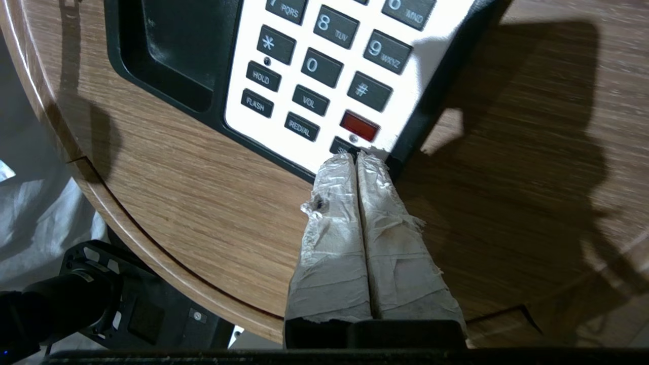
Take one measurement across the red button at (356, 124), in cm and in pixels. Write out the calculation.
Real size: about 1.4 cm
Endpoints: (343, 118), (375, 134)
Size in pixels = sqrt((375 - 343)^2 + (134 - 118)^2) = 36 px
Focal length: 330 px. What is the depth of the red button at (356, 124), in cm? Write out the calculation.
Depth = focal length * real size / size in pixels = 330 * 1.4 / 36 = 12.8 cm
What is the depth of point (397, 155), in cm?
12.5
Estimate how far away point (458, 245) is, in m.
0.165
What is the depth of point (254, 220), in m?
0.195
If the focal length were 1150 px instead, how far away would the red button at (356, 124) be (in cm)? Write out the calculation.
Depth = focal length * real size / size in pixels = 1150 * 1.4 / 36 = 44.7 cm
